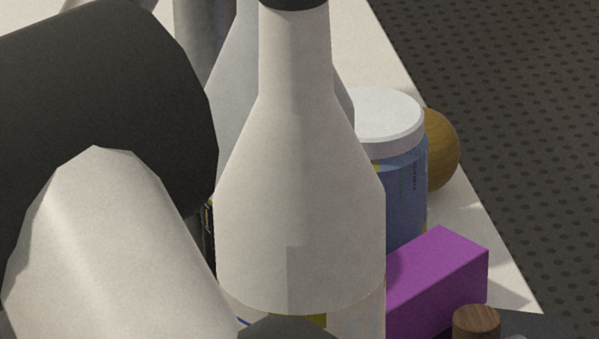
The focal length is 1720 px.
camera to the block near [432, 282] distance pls Somewhere near 95.1 centimeters.
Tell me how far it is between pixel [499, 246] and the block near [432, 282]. Somewhere around 11.1 centimeters.
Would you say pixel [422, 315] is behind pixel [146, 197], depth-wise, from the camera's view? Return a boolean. True
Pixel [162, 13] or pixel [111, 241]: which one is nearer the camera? Pixel [111, 241], by the look of it.
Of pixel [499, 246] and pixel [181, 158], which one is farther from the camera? Pixel [499, 246] is further away.
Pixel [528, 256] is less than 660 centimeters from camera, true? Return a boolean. True
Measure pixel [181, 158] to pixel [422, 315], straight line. approx 37.0 centimeters
